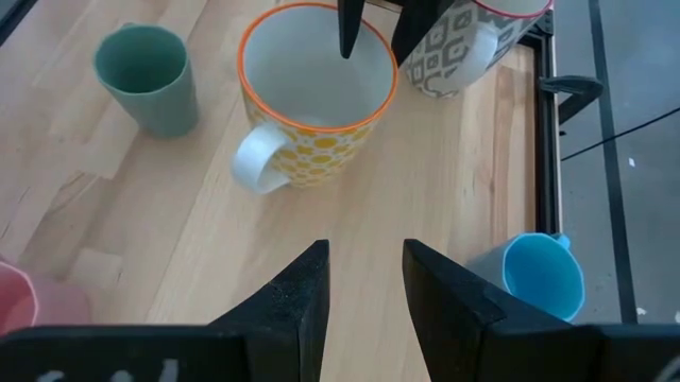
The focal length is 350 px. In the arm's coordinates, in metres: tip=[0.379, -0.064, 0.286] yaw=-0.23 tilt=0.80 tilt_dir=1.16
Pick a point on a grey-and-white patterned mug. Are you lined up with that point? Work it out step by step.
Grey-and-white patterned mug: pixel (452, 48)
Spot straight below the gripper: (299, 317)
Gap right in the image ≈ 0.092 m
Gap up in the image ≈ 0.183 m
Image right, in the arm's axes = (cos(yaw), sin(yaw)) = (cos(-0.23), sin(-0.23)) = (0.974, -0.228)
Image up, in the arm's axes = (-sin(yaw), cos(yaw)) = (0.228, 0.974)
Move = gap right × image right + gap up × image up = 0.092 × (0.974, -0.228) + 0.183 × (0.228, 0.974) = (0.131, 0.157) m
Goal = tip + move = (0.379, -0.064) + (0.131, 0.157) = (0.510, 0.093) m
Length of the move = √(0.131² + 0.157²) = 0.204 m
Lined up (within 0.02 m)? 0.204 ≥ 0.02, so no
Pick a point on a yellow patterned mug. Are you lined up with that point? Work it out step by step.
Yellow patterned mug: pixel (310, 101)
Spot straight below the gripper: (299, 317)
Gap right in the image ≈ -0.015 m (measured in the arm's xy plane; from this camera angle, the point appears right of the landing spot)
Gap up in the image ≈ 0.128 m
Image right, in the arm's axes = (cos(yaw), sin(yaw)) = (cos(-0.23), sin(-0.23)) = (0.974, -0.228)
Image up, in the arm's axes = (-sin(yaw), cos(yaw)) = (0.228, 0.974)
Move = gap right × image right + gap up × image up = -0.015 × (0.974, -0.228) + 0.128 × (0.228, 0.974) = (0.015, 0.128) m
Goal = tip + move = (0.379, -0.064) + (0.015, 0.128) = (0.394, 0.064) m
Length of the move = √(0.015² + 0.128²) = 0.129 m
Lined up (within 0.02 m)? 0.129 ≥ 0.02, so no
